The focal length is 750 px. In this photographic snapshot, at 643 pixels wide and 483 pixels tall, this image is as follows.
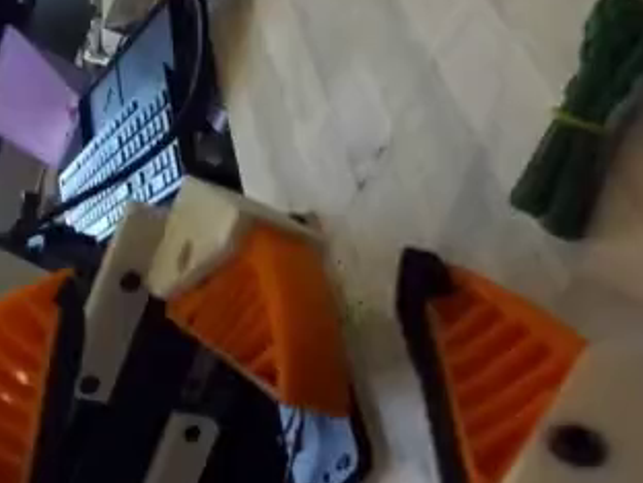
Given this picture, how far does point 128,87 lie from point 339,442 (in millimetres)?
598

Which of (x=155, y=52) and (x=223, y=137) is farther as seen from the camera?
(x=155, y=52)

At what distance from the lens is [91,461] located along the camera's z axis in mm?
265

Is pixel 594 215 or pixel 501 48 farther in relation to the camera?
pixel 501 48

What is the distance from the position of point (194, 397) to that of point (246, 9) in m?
0.56

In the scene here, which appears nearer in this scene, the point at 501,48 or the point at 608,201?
the point at 608,201

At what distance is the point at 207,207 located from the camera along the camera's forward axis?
0.756 ft

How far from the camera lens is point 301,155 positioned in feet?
1.91

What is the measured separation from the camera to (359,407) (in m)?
0.45

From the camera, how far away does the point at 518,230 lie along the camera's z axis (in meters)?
0.37

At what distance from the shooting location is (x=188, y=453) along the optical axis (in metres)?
0.28

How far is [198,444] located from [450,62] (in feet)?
0.88

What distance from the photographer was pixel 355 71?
53.4 centimetres

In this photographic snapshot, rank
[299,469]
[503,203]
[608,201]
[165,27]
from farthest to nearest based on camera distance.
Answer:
1. [165,27]
2. [299,469]
3. [503,203]
4. [608,201]

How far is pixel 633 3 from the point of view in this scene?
0.31 metres

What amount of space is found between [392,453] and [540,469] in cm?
27.2

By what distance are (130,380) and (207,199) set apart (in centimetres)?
7.8

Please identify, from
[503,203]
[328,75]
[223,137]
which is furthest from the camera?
[223,137]

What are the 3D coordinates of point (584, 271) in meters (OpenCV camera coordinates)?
(0.108, 0.013, 0.332)

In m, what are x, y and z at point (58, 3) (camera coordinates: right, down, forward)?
(-1.154, -1.051, 3.208)

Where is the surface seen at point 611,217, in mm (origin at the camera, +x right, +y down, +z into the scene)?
(117, -10, 326)

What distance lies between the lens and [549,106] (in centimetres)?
36.9

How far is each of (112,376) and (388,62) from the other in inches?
12.25
